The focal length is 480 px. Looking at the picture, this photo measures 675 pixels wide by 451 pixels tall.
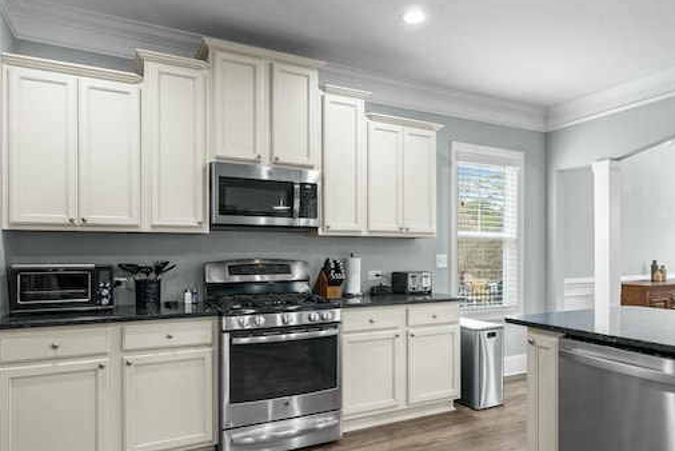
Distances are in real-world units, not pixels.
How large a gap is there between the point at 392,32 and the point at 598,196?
2.67 meters

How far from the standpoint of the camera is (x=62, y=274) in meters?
2.91

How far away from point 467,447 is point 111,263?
8.83 ft

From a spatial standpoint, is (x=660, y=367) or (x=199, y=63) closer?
(x=660, y=367)

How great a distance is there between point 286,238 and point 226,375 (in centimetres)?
125

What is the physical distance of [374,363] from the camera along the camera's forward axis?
352cm

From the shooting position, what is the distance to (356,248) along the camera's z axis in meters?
4.17

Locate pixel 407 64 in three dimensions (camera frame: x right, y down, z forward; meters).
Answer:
(0.59, -1.33, 4.03)

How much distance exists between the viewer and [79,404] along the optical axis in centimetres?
271

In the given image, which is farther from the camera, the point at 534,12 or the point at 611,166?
the point at 611,166

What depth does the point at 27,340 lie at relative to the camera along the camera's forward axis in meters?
2.63

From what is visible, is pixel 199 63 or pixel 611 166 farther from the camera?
pixel 611 166

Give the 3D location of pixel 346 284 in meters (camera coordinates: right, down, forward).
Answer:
(0.08, 0.49, 3.98)

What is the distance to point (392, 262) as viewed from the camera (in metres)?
4.33

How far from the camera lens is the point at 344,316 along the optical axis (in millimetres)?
3435

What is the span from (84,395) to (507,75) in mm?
3944

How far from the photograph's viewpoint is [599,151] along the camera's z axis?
15.1 ft

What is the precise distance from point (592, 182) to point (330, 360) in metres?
3.93

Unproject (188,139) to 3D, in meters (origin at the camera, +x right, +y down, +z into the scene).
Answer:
(-0.97, -0.56, 3.29)

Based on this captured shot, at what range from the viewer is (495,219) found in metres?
4.93

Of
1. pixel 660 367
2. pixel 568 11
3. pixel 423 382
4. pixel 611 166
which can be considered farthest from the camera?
pixel 611 166

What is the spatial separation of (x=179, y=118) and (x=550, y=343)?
2630mm

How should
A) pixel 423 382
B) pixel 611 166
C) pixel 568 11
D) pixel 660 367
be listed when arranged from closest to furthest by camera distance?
1. pixel 660 367
2. pixel 568 11
3. pixel 423 382
4. pixel 611 166
